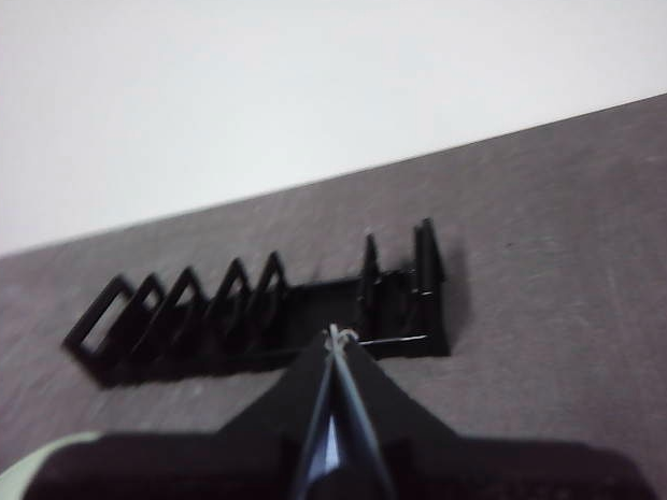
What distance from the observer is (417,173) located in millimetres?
740

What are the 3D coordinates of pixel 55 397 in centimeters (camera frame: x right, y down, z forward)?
(-33.1, 17.6, 58.5)

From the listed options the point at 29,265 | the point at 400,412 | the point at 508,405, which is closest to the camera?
the point at 400,412

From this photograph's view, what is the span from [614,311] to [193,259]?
0.567 metres

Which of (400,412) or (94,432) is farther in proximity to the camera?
(94,432)

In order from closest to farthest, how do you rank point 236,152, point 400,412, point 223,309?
point 400,412, point 223,309, point 236,152

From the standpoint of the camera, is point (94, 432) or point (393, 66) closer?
point (94, 432)

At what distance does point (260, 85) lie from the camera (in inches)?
29.72

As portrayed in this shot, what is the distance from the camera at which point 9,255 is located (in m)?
1.018

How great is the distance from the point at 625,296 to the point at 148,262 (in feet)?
2.164

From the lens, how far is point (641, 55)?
66.0 cm

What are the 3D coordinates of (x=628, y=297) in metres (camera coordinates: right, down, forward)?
(0.263, 0.042, 0.432)

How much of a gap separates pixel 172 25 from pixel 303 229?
0.356 m

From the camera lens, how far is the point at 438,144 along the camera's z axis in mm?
777

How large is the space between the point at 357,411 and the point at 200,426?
43.0 cm

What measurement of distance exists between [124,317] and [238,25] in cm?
44.0

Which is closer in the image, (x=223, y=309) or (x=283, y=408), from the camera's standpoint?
(x=283, y=408)

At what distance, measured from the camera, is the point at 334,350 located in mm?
115

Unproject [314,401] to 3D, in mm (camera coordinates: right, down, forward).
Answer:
(-3, 28, 90)

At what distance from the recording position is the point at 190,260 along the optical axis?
29.45 inches

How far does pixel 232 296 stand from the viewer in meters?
0.602

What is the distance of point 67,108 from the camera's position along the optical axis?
820mm

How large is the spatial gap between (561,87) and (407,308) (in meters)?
0.445
